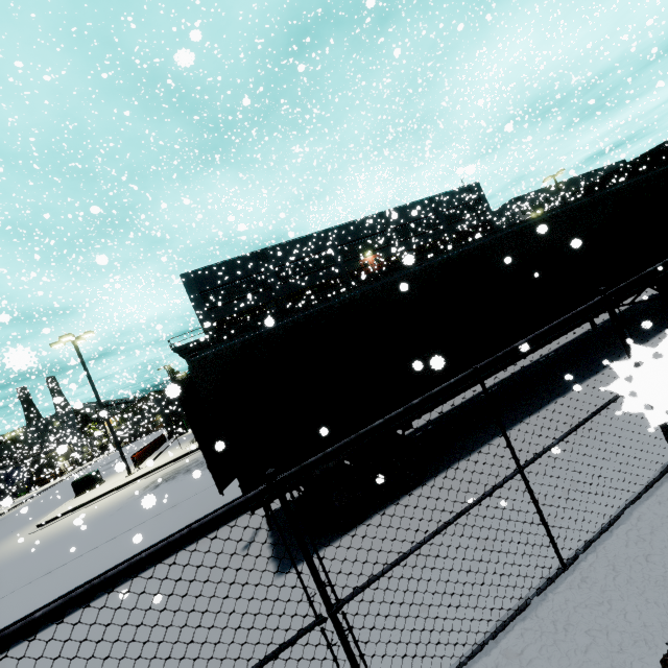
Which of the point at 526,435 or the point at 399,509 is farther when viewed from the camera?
the point at 526,435

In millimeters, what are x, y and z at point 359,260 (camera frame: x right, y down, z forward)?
(3024, -8702, 39500)

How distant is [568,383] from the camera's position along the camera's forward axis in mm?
8031

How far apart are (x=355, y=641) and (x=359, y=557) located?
116 inches

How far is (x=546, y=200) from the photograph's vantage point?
2891 inches

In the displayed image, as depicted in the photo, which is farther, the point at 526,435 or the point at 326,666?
the point at 526,435

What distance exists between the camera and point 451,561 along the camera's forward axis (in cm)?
394

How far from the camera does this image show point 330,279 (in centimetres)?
3812

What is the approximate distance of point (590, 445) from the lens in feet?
16.4

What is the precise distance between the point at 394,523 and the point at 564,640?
3.28m

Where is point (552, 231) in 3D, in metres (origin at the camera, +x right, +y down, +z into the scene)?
(5.33, -2.51, 8.15)

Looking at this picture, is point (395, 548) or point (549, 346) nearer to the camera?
point (395, 548)

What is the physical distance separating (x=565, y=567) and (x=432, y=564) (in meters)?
1.52

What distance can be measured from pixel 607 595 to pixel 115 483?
25.8m

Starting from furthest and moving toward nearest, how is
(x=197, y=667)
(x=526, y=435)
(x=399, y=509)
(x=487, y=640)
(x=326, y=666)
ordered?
(x=526, y=435), (x=399, y=509), (x=197, y=667), (x=326, y=666), (x=487, y=640)

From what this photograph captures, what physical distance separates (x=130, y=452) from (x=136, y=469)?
97.3 ft

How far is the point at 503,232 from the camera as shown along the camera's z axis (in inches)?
307

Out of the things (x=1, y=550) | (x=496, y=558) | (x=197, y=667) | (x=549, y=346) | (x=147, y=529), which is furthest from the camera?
(x=1, y=550)

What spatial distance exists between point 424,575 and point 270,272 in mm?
34297

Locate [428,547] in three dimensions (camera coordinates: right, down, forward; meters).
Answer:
(1.32, 2.99, 4.68)

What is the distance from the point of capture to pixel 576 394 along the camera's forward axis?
7332 millimetres

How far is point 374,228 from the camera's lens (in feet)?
134

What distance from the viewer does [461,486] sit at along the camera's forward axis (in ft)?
19.0
